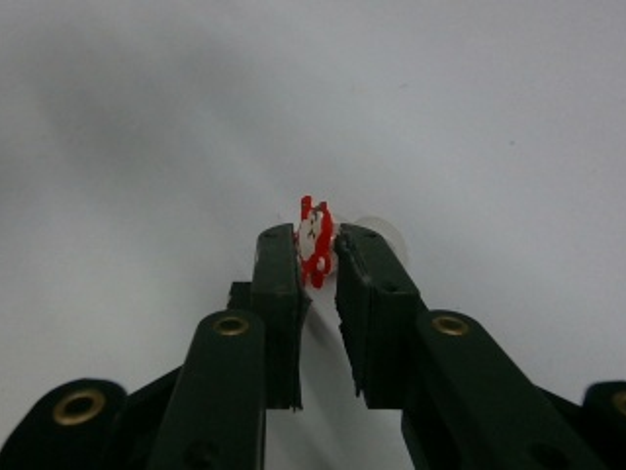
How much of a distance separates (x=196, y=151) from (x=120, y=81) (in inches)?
2.13

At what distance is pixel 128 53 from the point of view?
18.0 cm

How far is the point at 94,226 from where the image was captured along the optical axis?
0.136 m

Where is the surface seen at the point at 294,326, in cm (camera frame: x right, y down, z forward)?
(-0.3, 1.6, 7.3)

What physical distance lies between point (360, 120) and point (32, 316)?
129 mm

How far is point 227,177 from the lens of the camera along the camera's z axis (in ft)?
0.484

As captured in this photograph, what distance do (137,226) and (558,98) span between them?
0.164 m

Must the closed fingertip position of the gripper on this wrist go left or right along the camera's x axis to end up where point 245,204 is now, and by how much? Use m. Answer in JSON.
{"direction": "left", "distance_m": 0.023}

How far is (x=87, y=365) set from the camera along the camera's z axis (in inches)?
4.45

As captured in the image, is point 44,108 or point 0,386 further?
point 44,108

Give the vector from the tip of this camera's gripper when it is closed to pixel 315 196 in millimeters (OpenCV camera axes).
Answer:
(1, -19, 32)

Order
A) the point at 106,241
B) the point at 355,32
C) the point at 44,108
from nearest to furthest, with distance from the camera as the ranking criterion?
the point at 106,241 < the point at 44,108 < the point at 355,32

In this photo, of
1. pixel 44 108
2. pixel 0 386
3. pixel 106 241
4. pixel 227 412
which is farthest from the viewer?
pixel 44 108

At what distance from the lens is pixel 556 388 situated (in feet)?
0.378

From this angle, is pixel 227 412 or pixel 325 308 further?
pixel 325 308

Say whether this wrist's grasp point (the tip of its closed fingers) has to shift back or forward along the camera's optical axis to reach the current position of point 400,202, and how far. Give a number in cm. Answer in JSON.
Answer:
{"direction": "forward", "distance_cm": 3.1}

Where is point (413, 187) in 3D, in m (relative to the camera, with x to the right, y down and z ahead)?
(0.034, -0.016, 0.147)

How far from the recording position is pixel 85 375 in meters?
0.112

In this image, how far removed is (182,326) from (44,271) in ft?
0.163

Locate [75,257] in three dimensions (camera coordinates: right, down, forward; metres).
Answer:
(-0.076, 0.007, 0.130)

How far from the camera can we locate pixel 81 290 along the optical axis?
124 millimetres

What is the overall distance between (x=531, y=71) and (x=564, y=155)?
0.045 meters

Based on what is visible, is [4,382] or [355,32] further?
[355,32]

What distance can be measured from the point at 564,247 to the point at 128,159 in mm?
149

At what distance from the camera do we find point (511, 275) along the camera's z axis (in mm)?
131

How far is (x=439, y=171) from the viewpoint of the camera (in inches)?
5.95

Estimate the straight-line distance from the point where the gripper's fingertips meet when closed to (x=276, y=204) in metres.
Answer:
0.036
